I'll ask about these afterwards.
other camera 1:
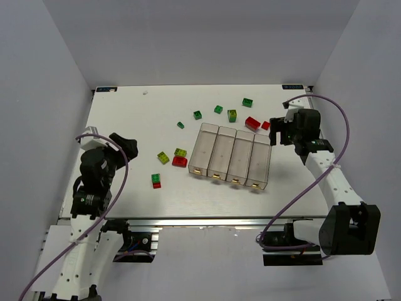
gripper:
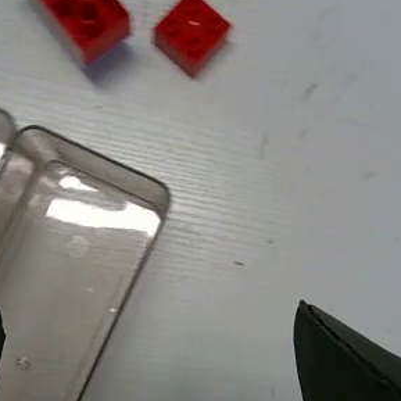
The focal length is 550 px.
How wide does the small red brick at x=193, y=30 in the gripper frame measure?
33 millimetres

